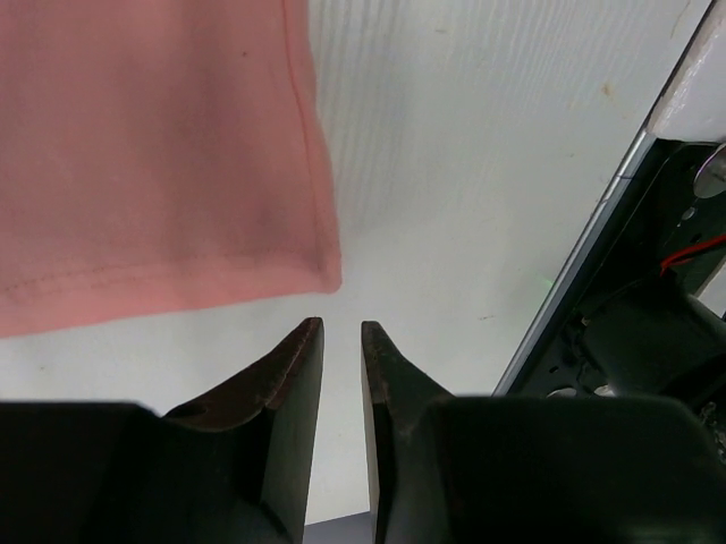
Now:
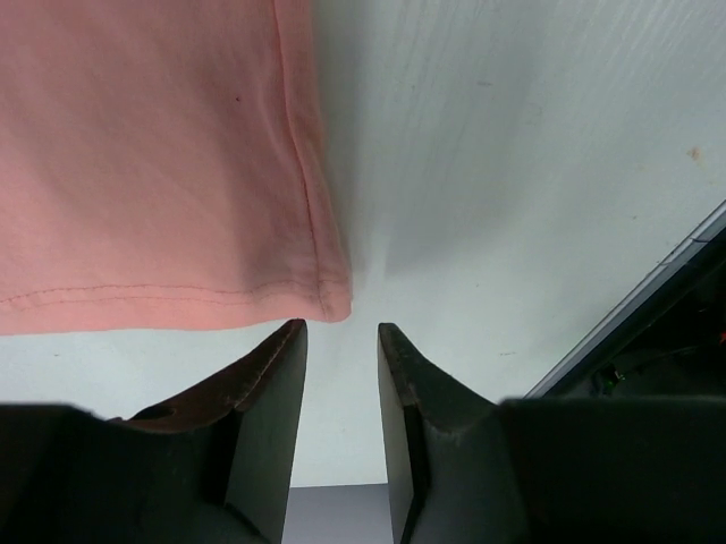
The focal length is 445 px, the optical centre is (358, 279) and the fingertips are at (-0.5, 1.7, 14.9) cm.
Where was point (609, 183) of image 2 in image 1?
[547, 121]
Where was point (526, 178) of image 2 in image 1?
[481, 120]
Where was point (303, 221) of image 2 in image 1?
[305, 183]
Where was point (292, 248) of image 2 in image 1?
[296, 213]
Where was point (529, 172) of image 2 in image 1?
[482, 114]
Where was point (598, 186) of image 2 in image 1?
[539, 125]
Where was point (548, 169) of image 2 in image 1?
[497, 110]
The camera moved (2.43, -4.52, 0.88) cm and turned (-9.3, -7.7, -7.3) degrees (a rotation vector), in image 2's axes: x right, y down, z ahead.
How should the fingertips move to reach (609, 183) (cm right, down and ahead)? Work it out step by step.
In image 1: (547, 121)
Lens distortion: small
With the camera's turn undone = (547, 121) rotated by (9.3, 7.7, 7.3) degrees = (667, 52)
Disparity in y = 52 − 183 = -131 px
Pixels from centre = 52 − 279 = -227 px
Depth = (focal length × move down − pixels from centre × move ahead) / disparity = (445 × (-4.52) − (-227) × 0.88) / (-131) = (-2011.4 − (-199.76)) / (-131) = -1811.64 / (-131) = 13.8 cm
Right of the camera = (x − centre x) × depth / focal length = (609 − 358) × 13.8 / 445 = 7.8 cm
Down from the camera = (y − centre y) × depth / focal length = (183 − 279) × 13.8 / 445 = -3.0 cm
Offset = (right, down, depth) − fingertips = (7.8, -3.0, 13.8) − (-0.5, 1.7, 14.9) = (8.3, -4.7, -1.1) cm
Would the fingertips close on that exact spot? no
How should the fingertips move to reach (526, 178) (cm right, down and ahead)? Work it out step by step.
In image 1: (481, 120)
Lens distortion: small
With the camera's turn undone = (481, 120) rotated by (9.3, 7.7, 7.3) degrees = (588, 45)
Disparity in y = 45 − 178 = -133 px
Pixels from centre = 45 − 279 = -234 px
Depth = (focal length × move down − pixels from centre × move ahead) / disparity = (445 × (-4.52) − (-234) × 0.88) / (-133) = (-2011.4 − (-205.92)) / (-133) = -1805.48 / (-133) = 13.6 cm
Right of the camera = (x − centre x) × depth / focal length = (526 − 358) × 13.6 / 445 = 5.1 cm
Down from the camera = (y − centre y) × depth / focal length = (178 − 279) × 13.6 / 445 = -3.1 cm
Offset = (right, down, depth) − fingertips = (5.1, -3.1, 13.6) − (-0.5, 1.7, 14.9) = (5.6, -4.8, -1.3) cm
Would the fingertips close on that exact spot? no
